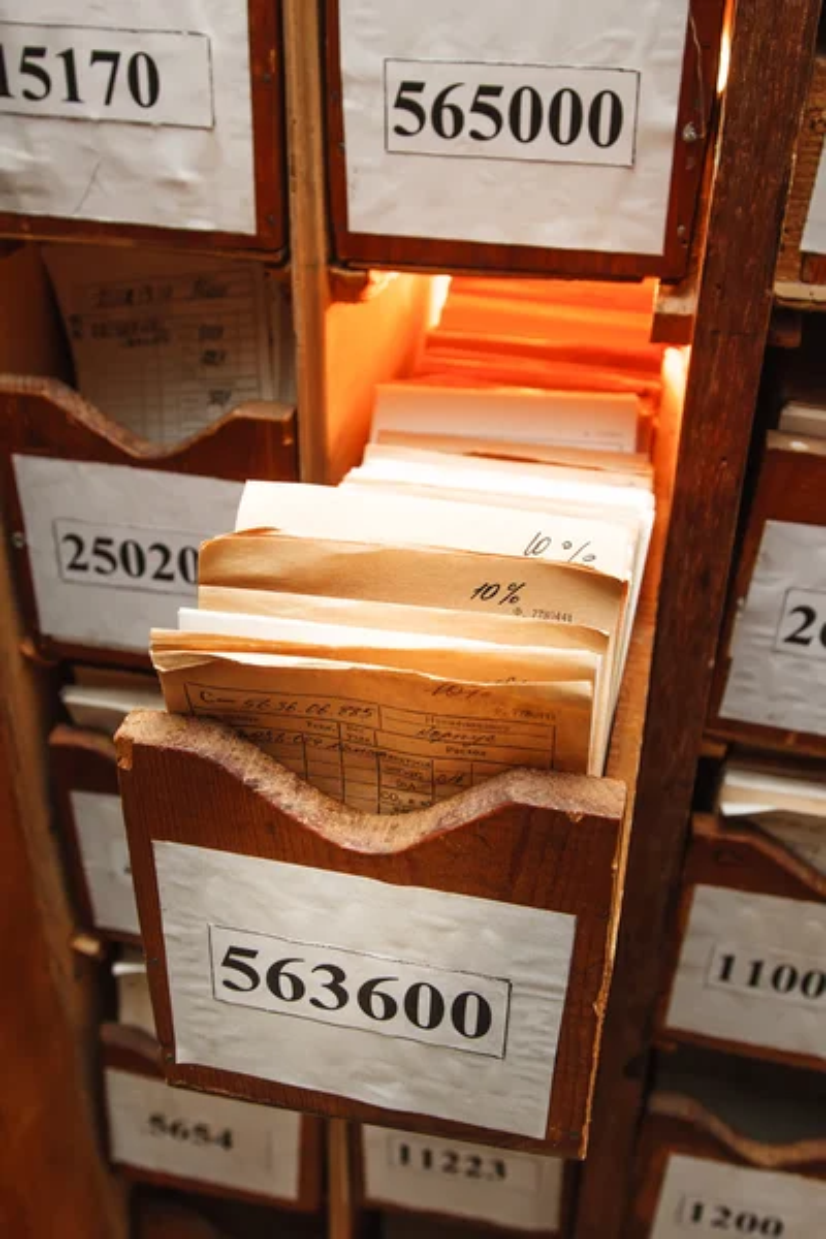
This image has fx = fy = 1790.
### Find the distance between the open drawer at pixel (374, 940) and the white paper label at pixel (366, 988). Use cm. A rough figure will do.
2 cm

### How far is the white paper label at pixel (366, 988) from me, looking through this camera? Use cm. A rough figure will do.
60 cm

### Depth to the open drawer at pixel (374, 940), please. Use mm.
595 mm

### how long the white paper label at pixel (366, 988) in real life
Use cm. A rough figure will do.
14 cm

